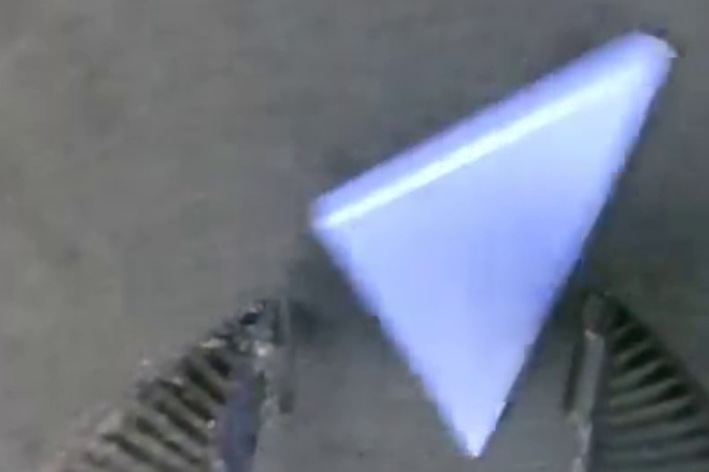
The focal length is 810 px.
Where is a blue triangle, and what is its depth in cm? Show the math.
Pixel: (456, 237)
Endpoints: (389, 160), (579, 254)
Size in the image = sqrt((579 - 389)^2 + (254 - 160)^2) = 212 px
Real size ≈ 2.9 cm
Depth = focal length * real size / size in the image = 810 * 2.9 / 212 = 11.1 cm
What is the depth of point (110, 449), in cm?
9.4
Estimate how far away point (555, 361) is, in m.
0.127
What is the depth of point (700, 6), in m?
0.103
